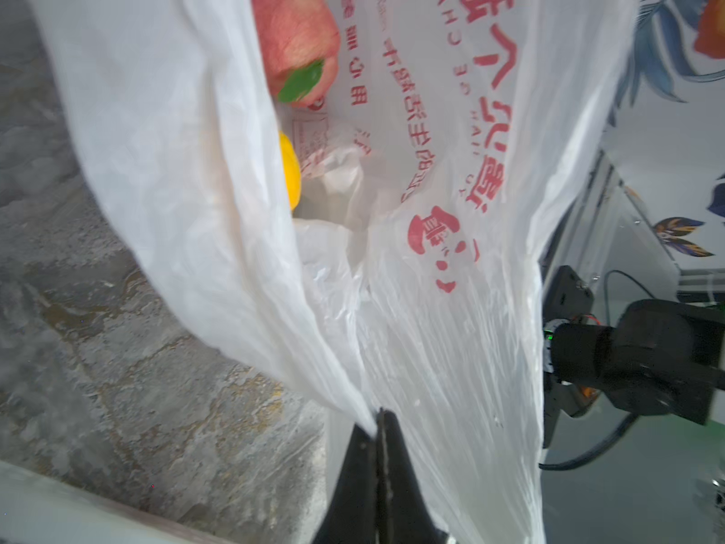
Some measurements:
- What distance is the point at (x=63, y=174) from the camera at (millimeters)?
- Maybe 200 mm.
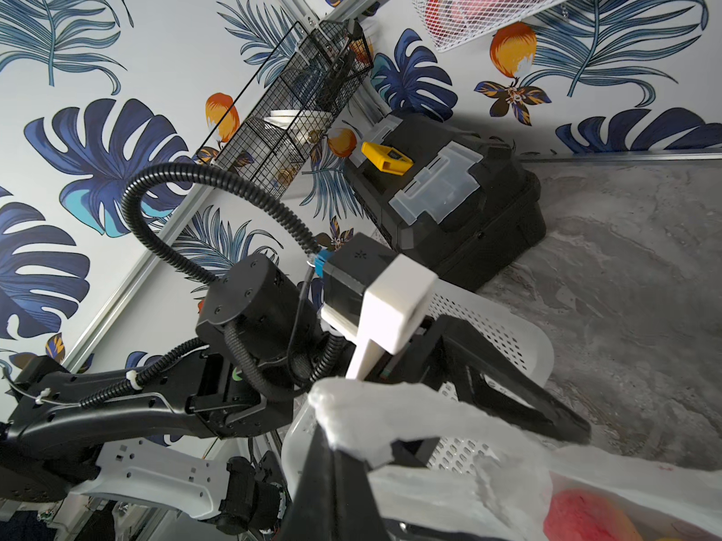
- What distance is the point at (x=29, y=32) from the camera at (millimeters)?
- Maybe 447 mm.
